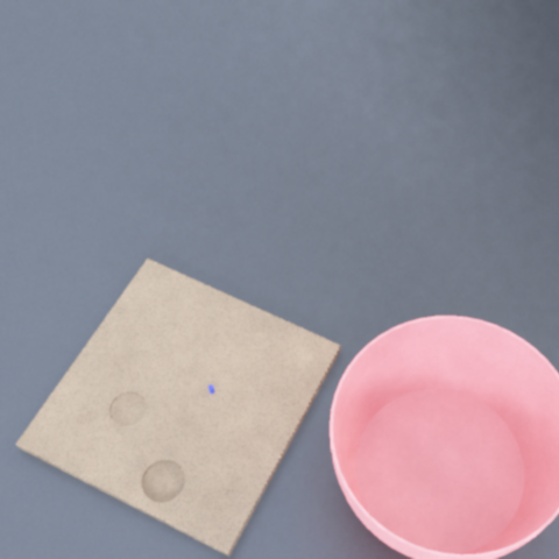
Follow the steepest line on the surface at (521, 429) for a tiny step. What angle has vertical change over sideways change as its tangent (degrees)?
68

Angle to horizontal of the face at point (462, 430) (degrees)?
0

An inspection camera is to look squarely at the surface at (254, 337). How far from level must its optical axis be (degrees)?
90

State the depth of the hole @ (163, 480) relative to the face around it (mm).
6

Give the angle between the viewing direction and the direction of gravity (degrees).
30

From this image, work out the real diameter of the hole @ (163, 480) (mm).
34

